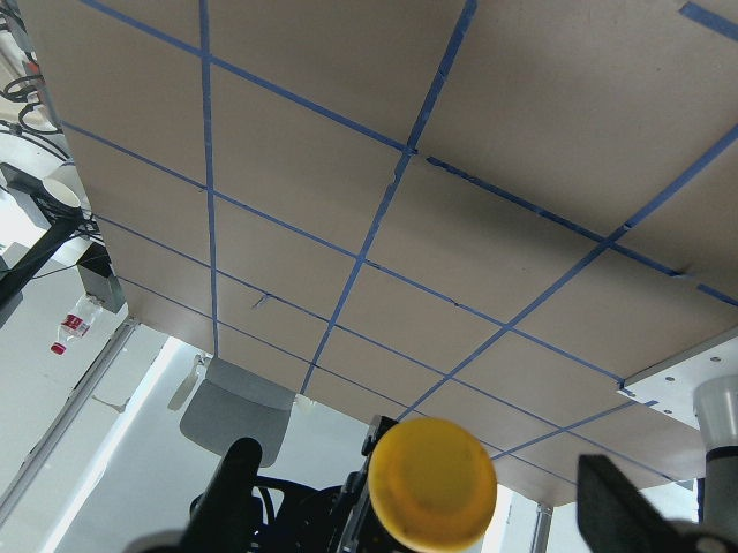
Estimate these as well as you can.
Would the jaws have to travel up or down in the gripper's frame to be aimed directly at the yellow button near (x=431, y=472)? Down
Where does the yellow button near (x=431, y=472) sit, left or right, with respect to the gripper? Right
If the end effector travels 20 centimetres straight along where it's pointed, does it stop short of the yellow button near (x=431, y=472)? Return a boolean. False
